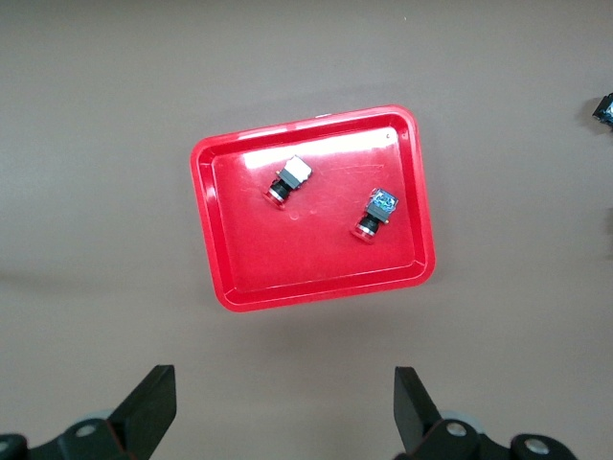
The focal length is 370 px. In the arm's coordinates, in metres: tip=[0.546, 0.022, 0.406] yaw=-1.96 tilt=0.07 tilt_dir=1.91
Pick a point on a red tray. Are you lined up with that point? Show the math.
Red tray: pixel (294, 254)
Where the gripper would land: (316, 239)
Gap right in the picture ≈ -0.035 m
Gap up in the picture ≈ -0.024 m
Picture right, in the arm's axes = (cos(yaw), sin(yaw)) = (cos(-1.96), sin(-1.96)) = (-0.379, -0.925)
Picture up, in the arm's axes = (-sin(yaw), cos(yaw)) = (0.925, -0.379)
Move = gap right × picture right + gap up × picture up = -0.035 × (-0.379, -0.925) + (-0.024) × (0.925, -0.379) = (-0.009, 0.041) m
Goal = tip + move = (0.546, 0.022) + (-0.009, 0.041) = (0.537, 0.063) m
Length of the move = √((-0.009)² + 0.041²) = 0.042 m
Lined up (within 0.02 m)? 0.042 ≥ 0.02, so no
